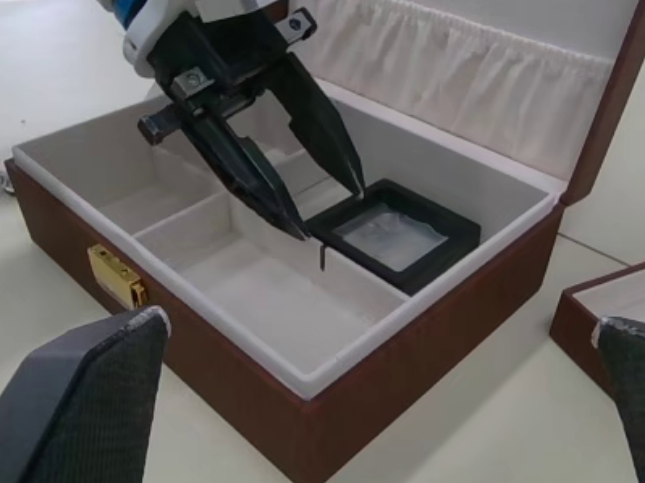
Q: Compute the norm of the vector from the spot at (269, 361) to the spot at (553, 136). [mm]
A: Roughly 192 millimetres.
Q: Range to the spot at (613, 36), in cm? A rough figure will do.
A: The depth is 29 centimetres.
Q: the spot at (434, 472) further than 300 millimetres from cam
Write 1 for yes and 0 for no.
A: 0
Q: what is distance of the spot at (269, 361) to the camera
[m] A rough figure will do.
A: Roughly 0.21 metres.
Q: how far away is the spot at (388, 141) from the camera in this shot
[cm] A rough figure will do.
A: It's about 36 centimetres away.
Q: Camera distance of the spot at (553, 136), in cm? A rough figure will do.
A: Approximately 32 centimetres.
